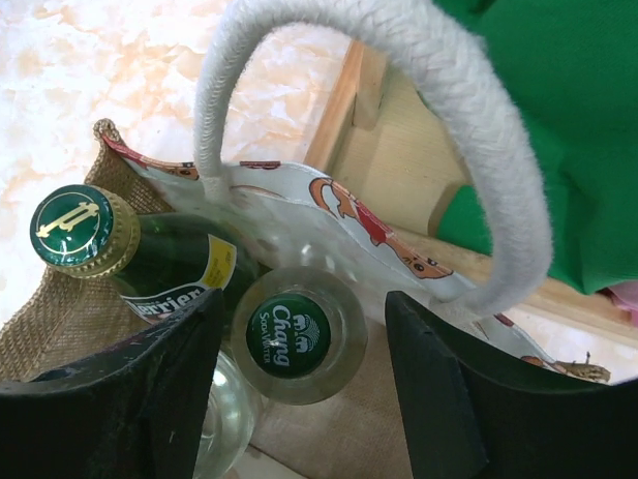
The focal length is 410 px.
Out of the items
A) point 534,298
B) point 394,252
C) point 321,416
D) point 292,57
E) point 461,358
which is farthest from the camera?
point 292,57

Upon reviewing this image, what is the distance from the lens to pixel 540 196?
65mm

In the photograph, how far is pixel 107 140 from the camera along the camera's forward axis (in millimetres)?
154

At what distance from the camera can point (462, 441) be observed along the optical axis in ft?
0.240

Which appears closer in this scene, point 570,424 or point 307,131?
point 570,424

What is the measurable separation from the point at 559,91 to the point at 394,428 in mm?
233

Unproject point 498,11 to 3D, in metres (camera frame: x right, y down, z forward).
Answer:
(0.095, -0.120, 0.212)

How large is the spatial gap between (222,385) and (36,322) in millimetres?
77

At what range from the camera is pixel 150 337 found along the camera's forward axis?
96 millimetres

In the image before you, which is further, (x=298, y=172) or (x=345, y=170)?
(x=345, y=170)

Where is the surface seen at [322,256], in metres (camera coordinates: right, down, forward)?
(0.002, 0.010, 0.234)

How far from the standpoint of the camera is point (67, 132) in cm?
32.4

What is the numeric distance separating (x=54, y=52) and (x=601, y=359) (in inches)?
19.41

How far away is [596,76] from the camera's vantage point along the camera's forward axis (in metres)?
0.198

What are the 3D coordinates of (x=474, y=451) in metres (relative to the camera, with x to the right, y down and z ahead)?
(0.026, 0.036, 0.068)

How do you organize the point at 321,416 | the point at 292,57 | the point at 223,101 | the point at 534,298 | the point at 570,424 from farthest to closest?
the point at 292,57
the point at 321,416
the point at 534,298
the point at 223,101
the point at 570,424

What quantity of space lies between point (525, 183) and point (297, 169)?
107 mm

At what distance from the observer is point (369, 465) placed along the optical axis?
27.0cm

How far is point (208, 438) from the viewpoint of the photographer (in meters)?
0.160

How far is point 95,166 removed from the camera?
15.4 centimetres

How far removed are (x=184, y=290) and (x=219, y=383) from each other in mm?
43

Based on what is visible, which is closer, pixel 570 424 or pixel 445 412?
pixel 570 424

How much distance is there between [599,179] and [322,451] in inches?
9.44
